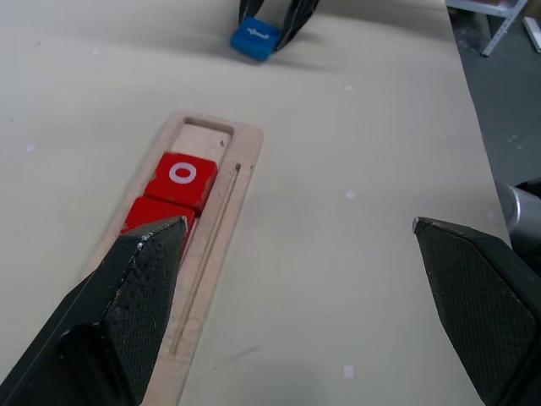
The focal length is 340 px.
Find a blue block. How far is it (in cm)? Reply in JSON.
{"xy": [254, 38], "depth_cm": 24.4}
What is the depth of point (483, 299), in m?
0.068
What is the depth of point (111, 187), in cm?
18.1
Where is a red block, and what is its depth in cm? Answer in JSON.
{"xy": [183, 181], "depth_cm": 17.5}
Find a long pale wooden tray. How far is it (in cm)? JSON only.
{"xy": [232, 144], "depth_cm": 20.1}
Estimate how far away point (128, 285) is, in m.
0.065
